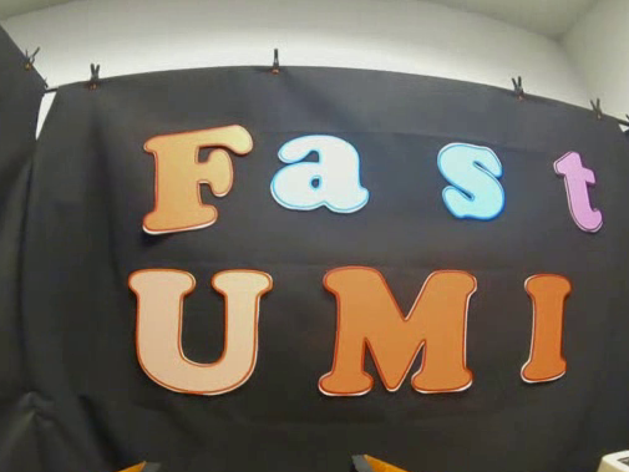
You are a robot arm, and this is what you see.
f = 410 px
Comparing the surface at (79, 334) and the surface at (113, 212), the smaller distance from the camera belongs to the surface at (79, 334).
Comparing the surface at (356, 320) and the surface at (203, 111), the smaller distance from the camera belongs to the surface at (356, 320).
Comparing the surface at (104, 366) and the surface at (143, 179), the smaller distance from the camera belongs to the surface at (104, 366).
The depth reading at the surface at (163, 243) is 92 cm.
